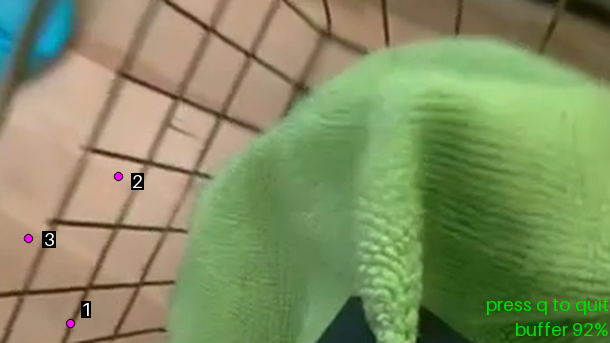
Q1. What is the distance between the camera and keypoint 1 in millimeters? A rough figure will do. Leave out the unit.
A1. 283

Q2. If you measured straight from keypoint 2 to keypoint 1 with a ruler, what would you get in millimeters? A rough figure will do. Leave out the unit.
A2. 73

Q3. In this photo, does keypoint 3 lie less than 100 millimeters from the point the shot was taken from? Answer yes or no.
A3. No.

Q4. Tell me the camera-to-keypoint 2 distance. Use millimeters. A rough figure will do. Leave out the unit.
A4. 288

